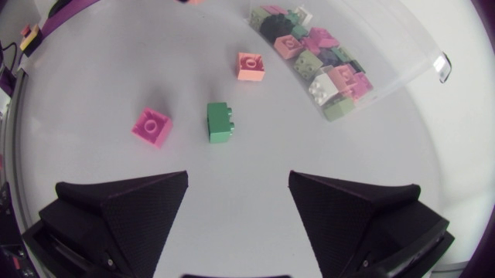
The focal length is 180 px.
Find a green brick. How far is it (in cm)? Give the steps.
Pixel: (219, 122)
Endpoints: (207, 123), (231, 121)
Size in the image = sqrt((231 - 207)**2 + (123 - 121)**2) = 24 px
Actual size ~ 2.1 cm
Distance from the camera = focal length * actual size / size in the image = 180 * 2.1 / 24 = 15.8 cm
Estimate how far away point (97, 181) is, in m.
0.143
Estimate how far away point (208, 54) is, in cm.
23.0
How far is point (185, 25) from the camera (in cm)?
24.8
